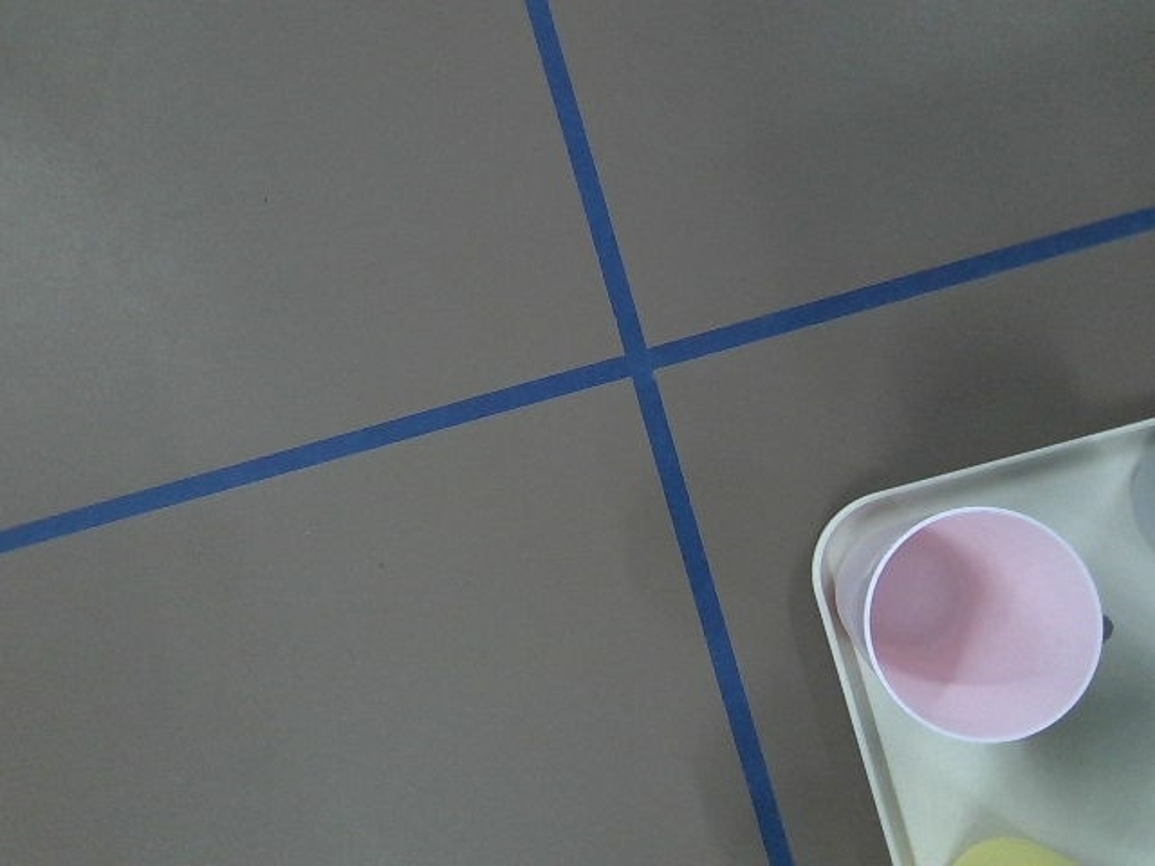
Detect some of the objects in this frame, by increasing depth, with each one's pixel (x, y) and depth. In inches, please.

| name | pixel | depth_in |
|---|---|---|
| pink plastic cup | [982, 625] | 13.6 |
| white tray | [1083, 789] | 13.8 |

